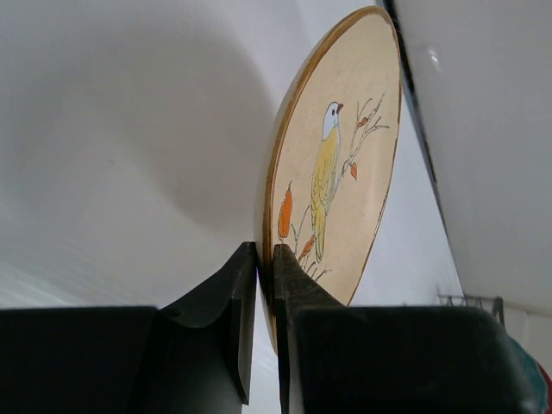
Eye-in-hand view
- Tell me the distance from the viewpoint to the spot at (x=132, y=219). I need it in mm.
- ~206 mm
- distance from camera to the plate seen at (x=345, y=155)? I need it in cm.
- ~19.0 cm
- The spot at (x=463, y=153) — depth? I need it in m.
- ~0.585 m
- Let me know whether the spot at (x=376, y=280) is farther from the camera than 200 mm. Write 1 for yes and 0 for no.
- 1
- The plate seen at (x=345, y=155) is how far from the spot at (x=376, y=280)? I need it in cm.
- ~33.7 cm
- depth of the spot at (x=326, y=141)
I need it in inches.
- ~6.6 in
